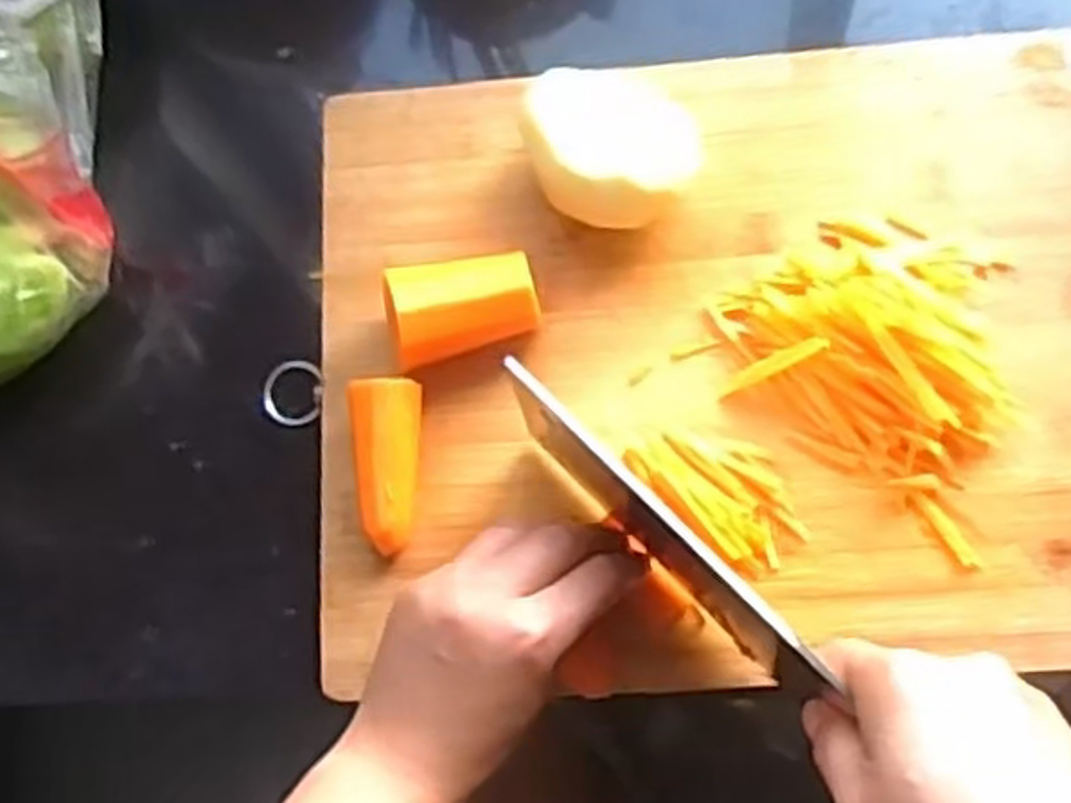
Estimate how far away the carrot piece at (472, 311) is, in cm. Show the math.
Edge pixels: (388, 323), (537, 290)
Real size ~ 6.3 cm
Size in the image = sqrt((537 - 388)**2 + (323 - 290)**2) = 153 px
Focal length ~ 1160 px
Depth = focal length * real size / size in the image = 1160 * 6.3 / 153 = 47.8 cm
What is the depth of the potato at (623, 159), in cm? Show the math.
Edge pixels: (525, 149), (702, 149)
Real size ~ 7.4 cm
Size in the image = 702 - 525 = 177 px
Depth = focal length * real size / size in the image = 1160 * 7.4 / 177 = 48.5 cm
